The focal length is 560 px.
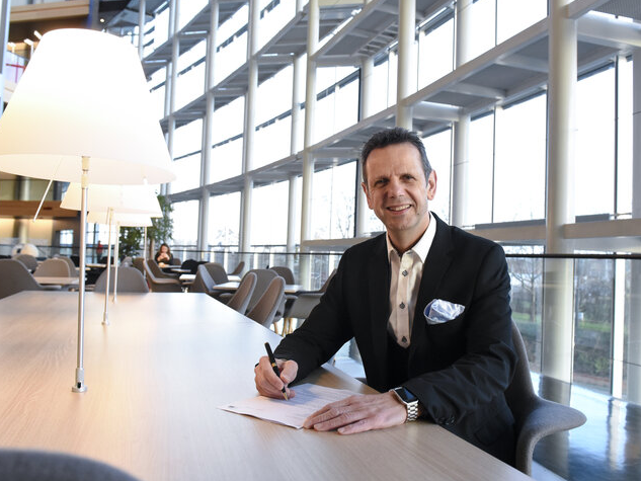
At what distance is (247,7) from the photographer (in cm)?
1610

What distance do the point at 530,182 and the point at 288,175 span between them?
25.4ft

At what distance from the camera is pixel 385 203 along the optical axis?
1.55 meters

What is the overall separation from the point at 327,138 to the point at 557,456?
887 cm

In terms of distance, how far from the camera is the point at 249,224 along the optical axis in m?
15.1

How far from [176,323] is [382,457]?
171 centimetres

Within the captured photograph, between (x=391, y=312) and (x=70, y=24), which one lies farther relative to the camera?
(x=70, y=24)

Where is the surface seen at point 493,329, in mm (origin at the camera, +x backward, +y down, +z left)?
(-1321, 210, -409)

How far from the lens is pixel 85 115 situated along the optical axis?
1.15 metres

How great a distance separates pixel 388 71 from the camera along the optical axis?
35.5ft

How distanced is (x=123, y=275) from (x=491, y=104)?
5953 mm

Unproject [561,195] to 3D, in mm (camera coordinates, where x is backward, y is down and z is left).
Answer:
(-5461, -433, -2344)

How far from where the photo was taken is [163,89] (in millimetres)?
20959

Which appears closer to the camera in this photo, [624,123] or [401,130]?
[401,130]

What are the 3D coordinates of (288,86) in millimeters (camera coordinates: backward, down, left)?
(-14416, -3950, 832)

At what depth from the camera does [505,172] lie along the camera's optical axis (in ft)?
25.0

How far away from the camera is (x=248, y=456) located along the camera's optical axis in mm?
853

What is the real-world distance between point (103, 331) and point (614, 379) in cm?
321

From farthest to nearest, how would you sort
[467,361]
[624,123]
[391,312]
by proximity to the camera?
[624,123]
[391,312]
[467,361]

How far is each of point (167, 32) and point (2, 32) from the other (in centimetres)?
918

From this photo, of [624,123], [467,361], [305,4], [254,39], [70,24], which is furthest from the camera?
[70,24]

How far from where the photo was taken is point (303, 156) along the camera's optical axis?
464 inches

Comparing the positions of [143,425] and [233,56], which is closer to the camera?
[143,425]
